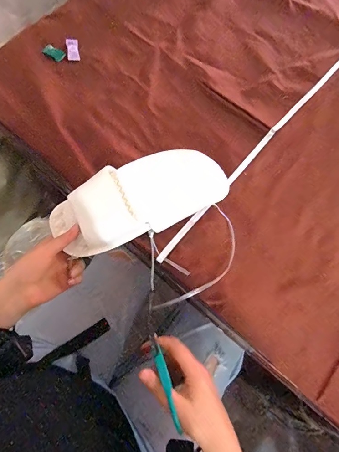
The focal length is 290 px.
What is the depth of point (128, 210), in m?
0.388
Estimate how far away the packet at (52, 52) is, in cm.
55.8
